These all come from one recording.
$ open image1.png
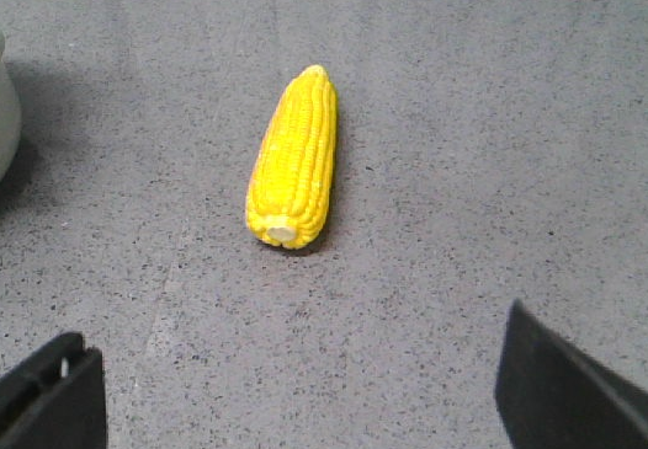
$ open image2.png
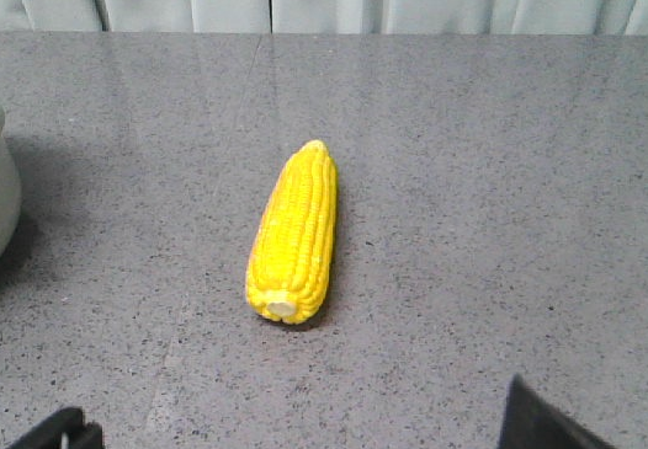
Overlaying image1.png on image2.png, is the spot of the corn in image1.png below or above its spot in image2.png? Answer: above
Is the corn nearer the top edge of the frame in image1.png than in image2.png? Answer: yes
